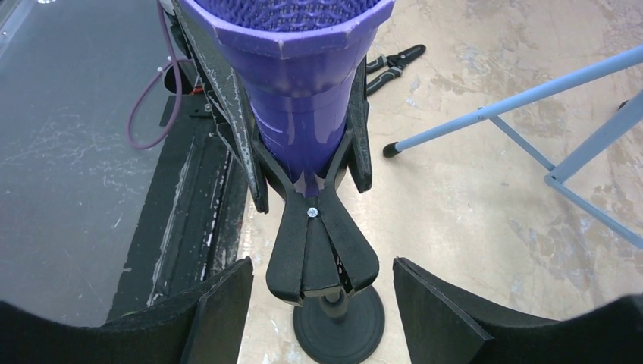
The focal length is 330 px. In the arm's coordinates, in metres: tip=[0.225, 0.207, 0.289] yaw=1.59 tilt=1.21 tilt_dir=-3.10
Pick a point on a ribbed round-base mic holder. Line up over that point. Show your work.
Ribbed round-base mic holder: at (338, 322)
Spot straight below the gripper: (322, 267)
Offset right in the picture ≈ 0.001 m
Offset up in the picture ≈ 0.000 m
Picture right, in the arm's axes = (cos(yaw), sin(yaw)) = (cos(1.59), sin(1.59)) = (-0.019, 1.000)
Picture up, in the arm's axes = (-sin(yaw), cos(yaw)) = (-1.000, -0.019)
Move = offset right · picture right + offset up · picture up = 0.001 · (-0.019, 1.000) + 0.000 · (-1.000, -0.019) = (0.000, 0.001) m
New position = tip + move = (0.225, 0.207) + (0.000, 0.001) = (0.225, 0.208) m
Length of the move = √(0.000² + 0.001²) = 0.001 m
Lined up to begin with (within 0.02 m)? 0.001 < 0.02, so yes
